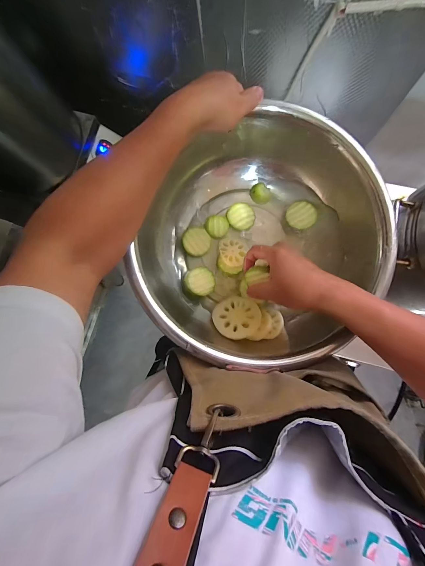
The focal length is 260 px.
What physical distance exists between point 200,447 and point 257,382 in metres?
0.11

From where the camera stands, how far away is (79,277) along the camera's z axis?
0.24 meters

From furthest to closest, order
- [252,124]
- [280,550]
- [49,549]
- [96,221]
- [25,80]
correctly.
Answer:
[25,80], [252,124], [96,221], [280,550], [49,549]

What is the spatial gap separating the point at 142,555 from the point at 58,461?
0.207 feet

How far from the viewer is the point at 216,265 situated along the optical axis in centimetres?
44.3

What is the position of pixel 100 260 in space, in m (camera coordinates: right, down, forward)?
(-0.116, -0.023, 0.265)

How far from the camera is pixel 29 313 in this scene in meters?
0.18

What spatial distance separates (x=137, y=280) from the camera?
0.33 meters

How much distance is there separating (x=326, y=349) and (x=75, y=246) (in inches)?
12.64

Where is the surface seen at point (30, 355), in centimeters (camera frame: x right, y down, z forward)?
(-11.9, 4.8, 16.7)

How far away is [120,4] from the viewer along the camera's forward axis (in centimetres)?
72.1

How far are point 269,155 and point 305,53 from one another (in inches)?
21.06

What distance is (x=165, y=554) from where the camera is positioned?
0.12 metres

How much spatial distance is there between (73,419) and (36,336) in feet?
0.21

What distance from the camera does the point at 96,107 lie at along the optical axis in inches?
39.91

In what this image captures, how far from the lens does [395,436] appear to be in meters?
0.18

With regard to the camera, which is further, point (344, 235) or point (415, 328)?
point (344, 235)

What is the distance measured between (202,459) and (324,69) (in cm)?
106.8

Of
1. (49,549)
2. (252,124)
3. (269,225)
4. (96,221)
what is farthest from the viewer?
(269,225)

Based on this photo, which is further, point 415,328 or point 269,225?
point 269,225

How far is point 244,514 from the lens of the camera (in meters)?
0.14

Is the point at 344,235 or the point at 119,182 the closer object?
the point at 119,182

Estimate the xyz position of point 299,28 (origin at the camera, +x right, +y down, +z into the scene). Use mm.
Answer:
(226, -660, 675)
